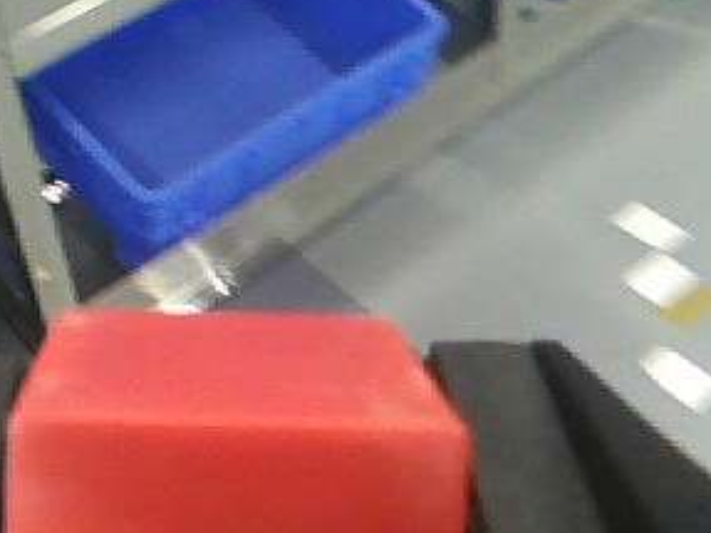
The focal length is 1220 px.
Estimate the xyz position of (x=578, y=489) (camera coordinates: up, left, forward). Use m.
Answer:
(-0.016, -0.016, 0.096)

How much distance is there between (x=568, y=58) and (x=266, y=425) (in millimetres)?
1678

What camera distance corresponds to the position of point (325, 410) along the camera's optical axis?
97 millimetres

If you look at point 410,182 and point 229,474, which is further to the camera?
point 410,182

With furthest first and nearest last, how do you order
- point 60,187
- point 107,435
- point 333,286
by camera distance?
point 333,286
point 60,187
point 107,435

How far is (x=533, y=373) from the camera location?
108mm

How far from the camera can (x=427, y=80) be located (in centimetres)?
146.9

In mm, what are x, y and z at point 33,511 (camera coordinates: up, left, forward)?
(-19, 25, 98)

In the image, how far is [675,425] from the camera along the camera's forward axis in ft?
4.59

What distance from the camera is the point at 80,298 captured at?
119.0cm

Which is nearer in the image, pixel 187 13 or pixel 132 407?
pixel 132 407

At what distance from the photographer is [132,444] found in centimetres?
9.4

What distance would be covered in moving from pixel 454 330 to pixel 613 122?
0.44 m

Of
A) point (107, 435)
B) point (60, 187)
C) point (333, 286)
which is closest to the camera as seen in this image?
point (107, 435)

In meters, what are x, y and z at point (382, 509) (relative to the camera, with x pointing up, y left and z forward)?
(-0.019, -0.002, 0.101)

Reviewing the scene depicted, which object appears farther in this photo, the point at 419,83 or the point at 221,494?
the point at 419,83

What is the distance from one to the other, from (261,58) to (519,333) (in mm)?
447

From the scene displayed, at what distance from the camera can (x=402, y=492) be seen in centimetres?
10.0

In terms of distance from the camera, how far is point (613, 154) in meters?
1.68

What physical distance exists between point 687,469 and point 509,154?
1.60 m

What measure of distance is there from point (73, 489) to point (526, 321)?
140.2 cm

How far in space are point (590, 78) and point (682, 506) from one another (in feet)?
5.70

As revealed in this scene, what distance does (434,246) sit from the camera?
1.56 meters
